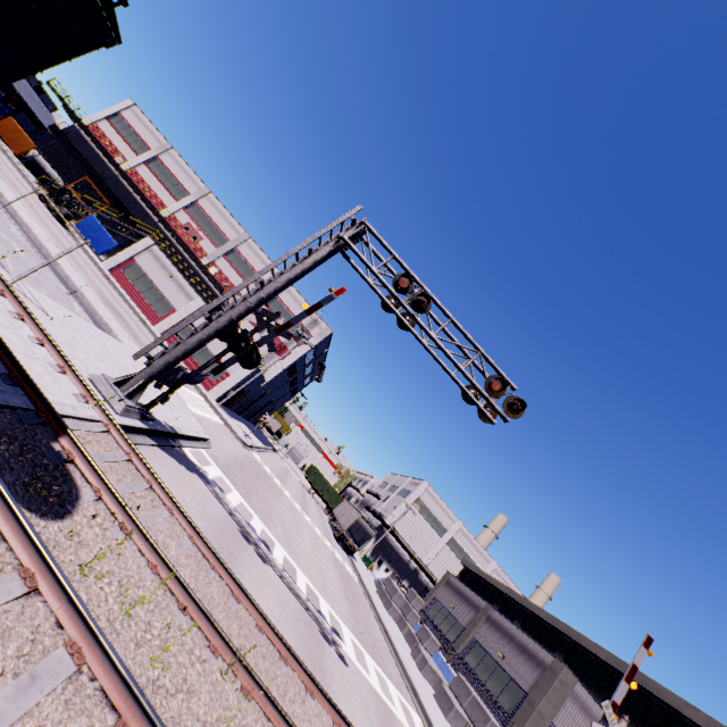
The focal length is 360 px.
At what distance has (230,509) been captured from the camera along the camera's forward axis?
1293 cm

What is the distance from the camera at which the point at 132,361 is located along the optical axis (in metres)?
15.0

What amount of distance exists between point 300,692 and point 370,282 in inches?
417

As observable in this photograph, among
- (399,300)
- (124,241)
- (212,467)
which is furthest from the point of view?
(124,241)

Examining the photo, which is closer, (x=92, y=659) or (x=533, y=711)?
(x=92, y=659)

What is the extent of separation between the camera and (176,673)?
188 inches

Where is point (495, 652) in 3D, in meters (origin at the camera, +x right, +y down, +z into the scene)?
(8.82, 19.27, 24.23)

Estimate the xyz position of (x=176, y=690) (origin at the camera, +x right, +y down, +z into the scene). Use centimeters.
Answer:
(-237, 414, 461)

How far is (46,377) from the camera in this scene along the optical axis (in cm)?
722

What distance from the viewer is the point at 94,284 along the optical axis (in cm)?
2312

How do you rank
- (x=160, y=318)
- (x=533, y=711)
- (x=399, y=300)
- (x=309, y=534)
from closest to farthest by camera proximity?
(x=399, y=300) < (x=533, y=711) < (x=309, y=534) < (x=160, y=318)

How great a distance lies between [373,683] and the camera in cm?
1280

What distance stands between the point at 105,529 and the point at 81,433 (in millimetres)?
2435

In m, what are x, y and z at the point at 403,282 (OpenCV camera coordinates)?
(1.23, -2.47, 11.06)

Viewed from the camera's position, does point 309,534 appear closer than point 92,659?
No

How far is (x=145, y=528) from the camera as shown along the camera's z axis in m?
6.55

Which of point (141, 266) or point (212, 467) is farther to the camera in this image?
point (141, 266)

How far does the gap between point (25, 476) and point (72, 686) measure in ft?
9.33

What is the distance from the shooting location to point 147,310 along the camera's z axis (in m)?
34.0

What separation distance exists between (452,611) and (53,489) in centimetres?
3418

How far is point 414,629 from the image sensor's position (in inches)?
1161

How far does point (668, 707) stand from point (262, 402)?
158 feet

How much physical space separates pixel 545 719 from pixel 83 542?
25379mm
